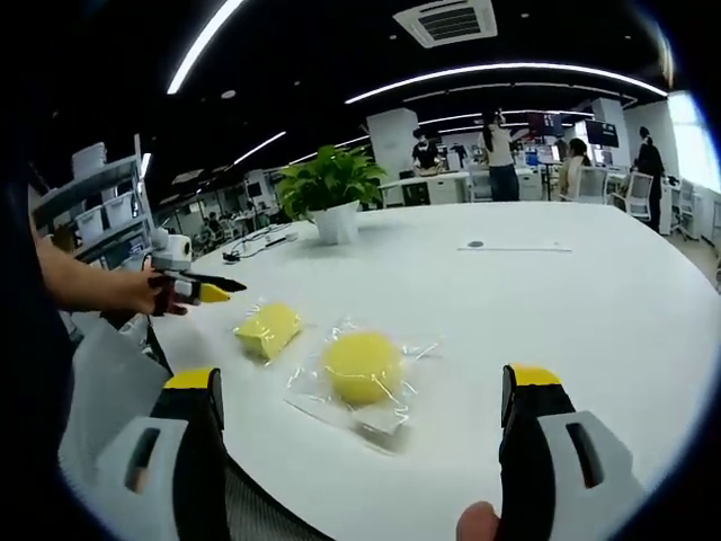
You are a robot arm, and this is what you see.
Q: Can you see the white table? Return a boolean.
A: True
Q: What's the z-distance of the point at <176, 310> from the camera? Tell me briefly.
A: About 33.5 cm.
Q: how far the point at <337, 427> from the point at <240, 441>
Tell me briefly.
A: Around 11.3 cm, point to point.
